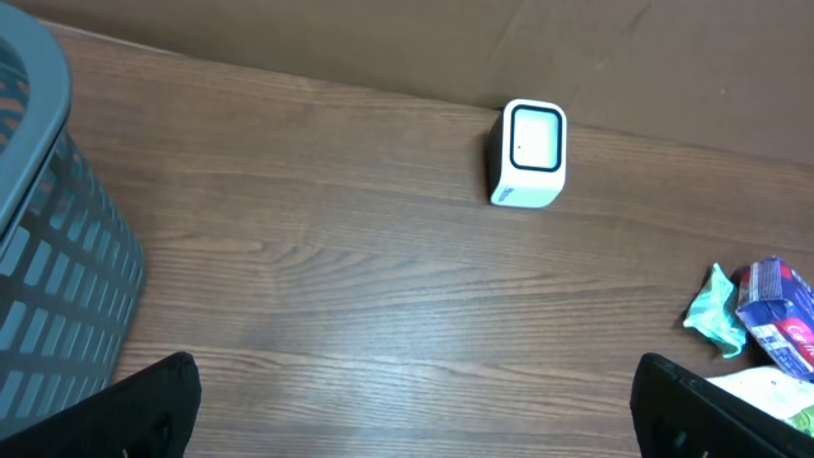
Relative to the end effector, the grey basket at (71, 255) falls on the left.
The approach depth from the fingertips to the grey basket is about 0.177m.
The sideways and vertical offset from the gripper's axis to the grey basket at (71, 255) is 0.236m to the left and 0.069m down.
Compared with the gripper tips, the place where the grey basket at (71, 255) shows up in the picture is higher.
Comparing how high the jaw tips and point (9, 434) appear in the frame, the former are higher.
